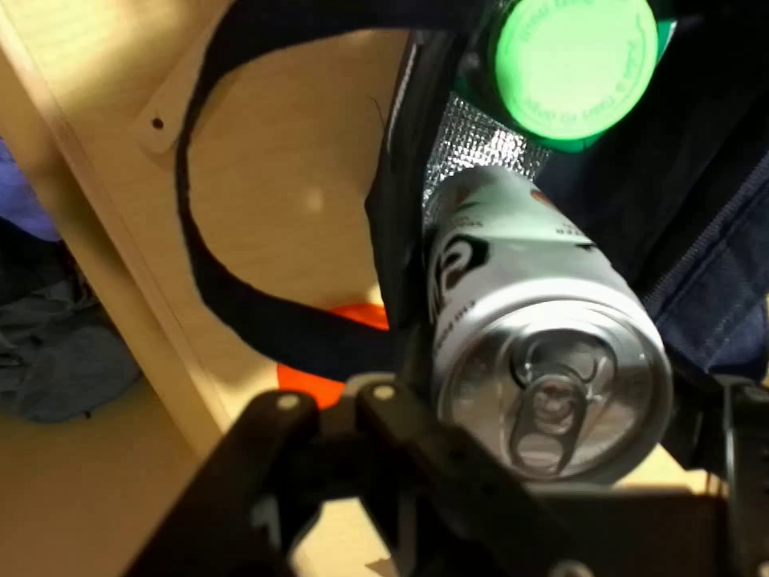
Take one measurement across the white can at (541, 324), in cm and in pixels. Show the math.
Physical size ≈ 5.2 cm
Opposite edges: (433, 328), (651, 321)
Apparent size = √((651 - 433)² + (328 - 321)²) = 218 px
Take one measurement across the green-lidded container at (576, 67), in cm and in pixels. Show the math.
Physical size ≈ 5.8 cm
Opposite edges: (494, 75), (652, 75)
Apparent size = 652 - 494 = 158 px
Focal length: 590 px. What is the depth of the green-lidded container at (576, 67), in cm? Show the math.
Distance = focal length × physical size / apparent size = 590 × 5.8 / 158 = 21.7 cm
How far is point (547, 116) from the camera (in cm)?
22.0
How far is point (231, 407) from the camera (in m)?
0.557
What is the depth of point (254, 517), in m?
0.088
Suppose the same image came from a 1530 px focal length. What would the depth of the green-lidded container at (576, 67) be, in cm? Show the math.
Distance = focal length × physical size / apparent size = 1530 × 5.8 / 158 = 56.2 cm
